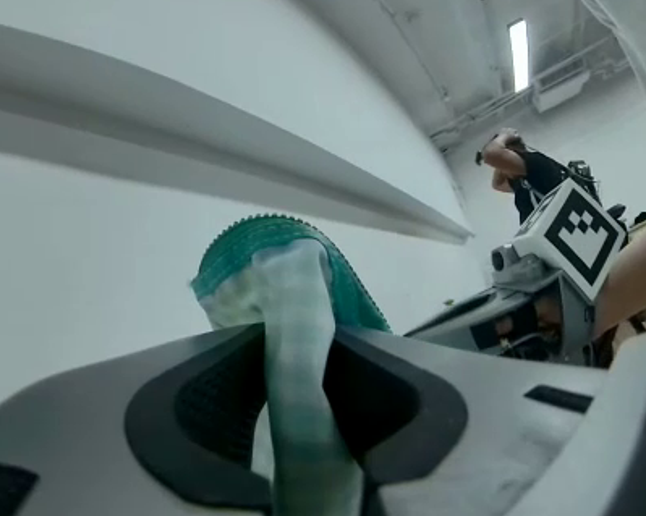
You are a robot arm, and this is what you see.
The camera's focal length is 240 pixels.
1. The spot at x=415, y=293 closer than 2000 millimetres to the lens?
yes
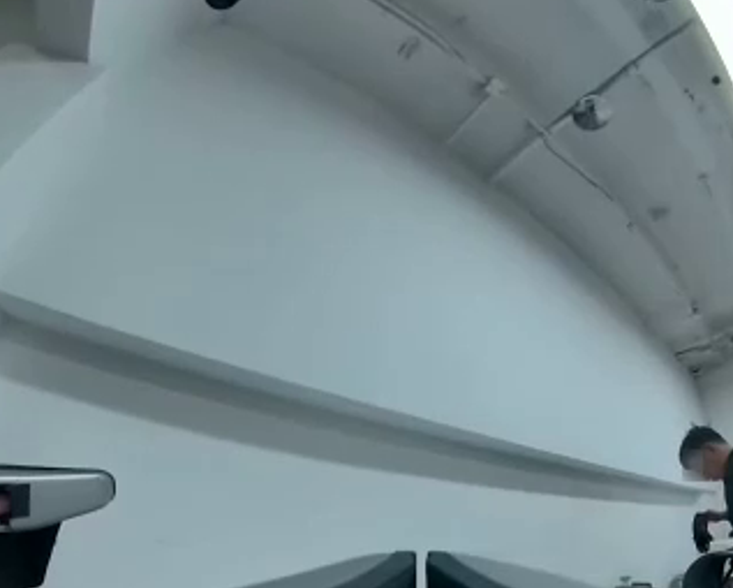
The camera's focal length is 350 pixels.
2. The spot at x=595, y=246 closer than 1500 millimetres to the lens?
no
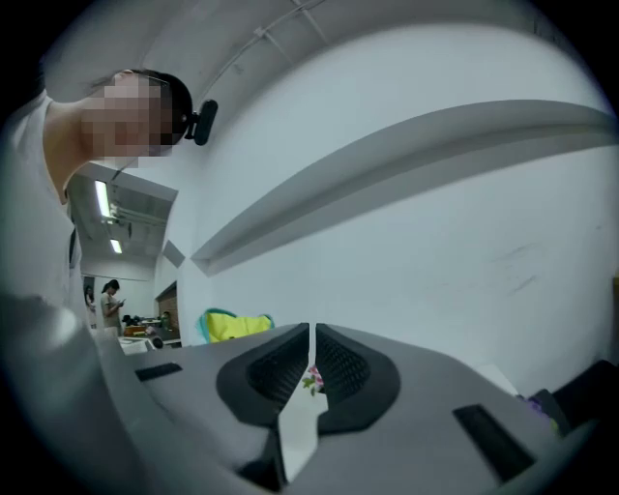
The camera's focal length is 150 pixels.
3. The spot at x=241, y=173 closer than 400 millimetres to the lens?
no
